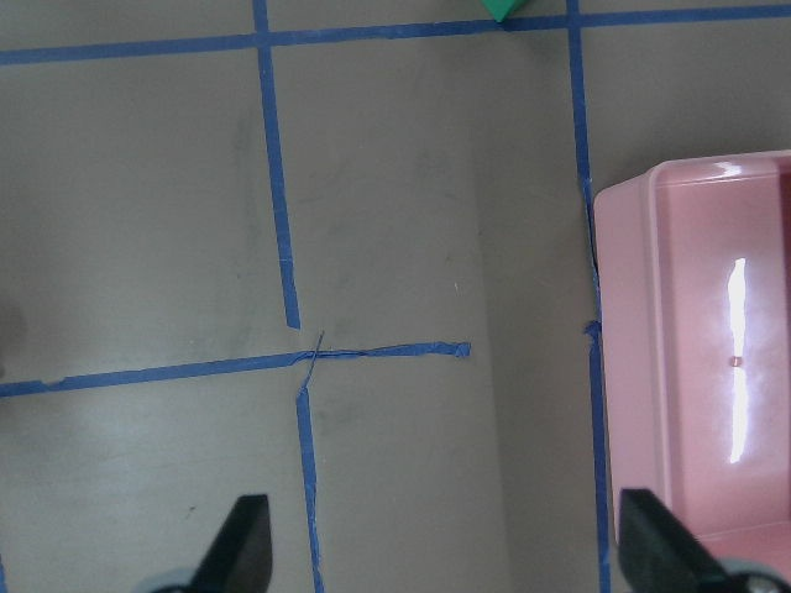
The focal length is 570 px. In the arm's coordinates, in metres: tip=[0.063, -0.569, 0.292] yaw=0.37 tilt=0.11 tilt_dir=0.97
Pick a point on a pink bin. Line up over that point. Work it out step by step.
Pink bin: at (693, 235)
Where the gripper would land: (382, 358)
Offset right in the picture ≈ 0.253 m
Offset up in the picture ≈ 0.095 m
Picture right, in the arm's axes = (cos(yaw), sin(yaw)) = (cos(0.37), sin(0.37)) = (0.932, 0.362)
Picture up, in the arm's axes = (-sin(yaw), cos(yaw)) = (-0.362, 0.932)
Move = offset right * picture right + offset up * picture up = 0.253 * (0.932, 0.362) + 0.095 * (-0.362, 0.932) = (0.201, 0.180) m
Target = tip + move = (0.063, -0.569) + (0.201, 0.180) = (0.264, -0.389) m
Length of the move = sqrt(0.201^2 + 0.180^2) = 0.270 m
Lined up before the move (within 0.02 m)? 0.270 >= 0.02, so no
